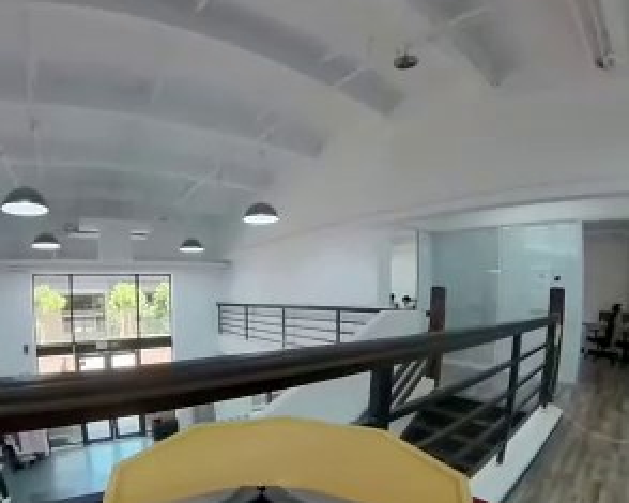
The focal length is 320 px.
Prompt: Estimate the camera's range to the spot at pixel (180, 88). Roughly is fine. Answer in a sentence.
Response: The distance between the lens and the spot at pixel (180, 88) is 3.5 meters.

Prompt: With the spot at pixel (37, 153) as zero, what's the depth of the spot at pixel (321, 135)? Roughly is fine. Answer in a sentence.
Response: The spot at pixel (321, 135) sits deeper in the scene than the spot at pixel (37, 153), by 1.6 meters.

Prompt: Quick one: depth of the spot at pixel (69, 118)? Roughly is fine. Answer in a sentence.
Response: The spot at pixel (69, 118) sits 3.2 meters from the camera.

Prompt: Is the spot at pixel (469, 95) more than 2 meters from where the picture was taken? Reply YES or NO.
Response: YES

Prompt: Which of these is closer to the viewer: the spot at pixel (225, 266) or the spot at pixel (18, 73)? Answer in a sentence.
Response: Comparing the spot at pixel (225, 266) with the spot at pixel (18, 73), the nearer to the camera is the spot at pixel (18, 73).

